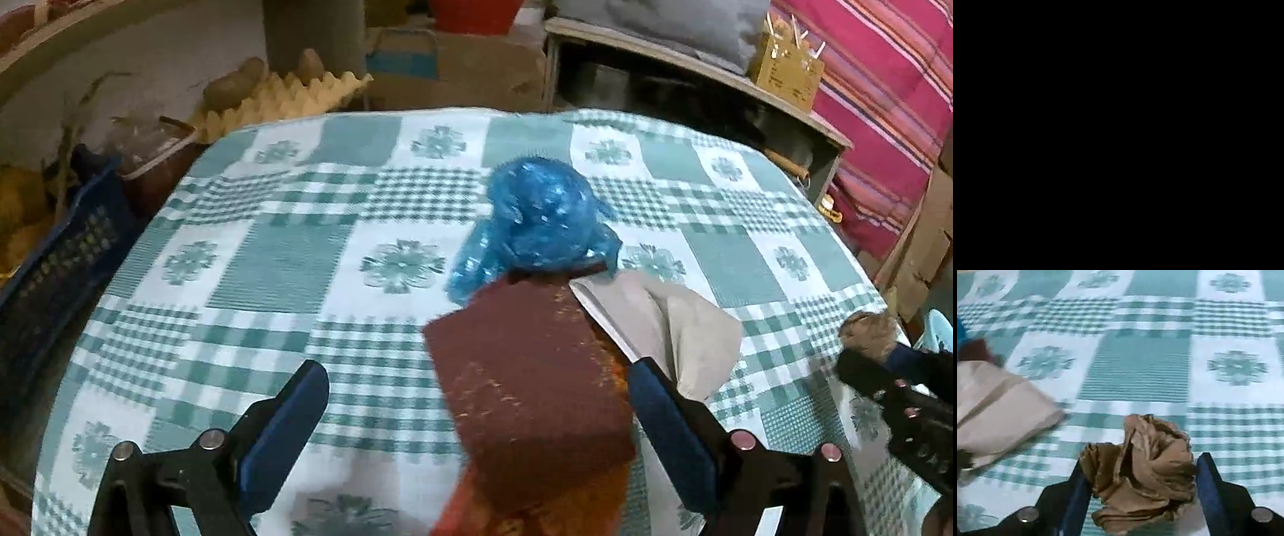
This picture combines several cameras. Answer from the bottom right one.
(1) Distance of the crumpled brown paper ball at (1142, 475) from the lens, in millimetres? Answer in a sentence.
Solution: The estimated depth of the crumpled brown paper ball at (1142, 475) from the camera is 108 mm.
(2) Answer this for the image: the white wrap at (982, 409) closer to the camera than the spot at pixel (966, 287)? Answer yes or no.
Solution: Yes.
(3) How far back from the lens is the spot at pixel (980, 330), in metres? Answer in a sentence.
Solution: The estimated depth of the spot at pixel (980, 330) from the camera is 0.285 m.
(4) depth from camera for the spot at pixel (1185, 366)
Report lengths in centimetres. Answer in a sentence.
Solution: The range from the camera to the spot at pixel (1185, 366) is 22.3 cm.
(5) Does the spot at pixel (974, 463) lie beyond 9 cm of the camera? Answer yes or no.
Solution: Yes.
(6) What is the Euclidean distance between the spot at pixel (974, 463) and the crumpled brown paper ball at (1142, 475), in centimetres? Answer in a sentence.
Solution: As the crow flies, the spot at pixel (974, 463) to the crumpled brown paper ball at (1142, 475) is 12.0 cm.
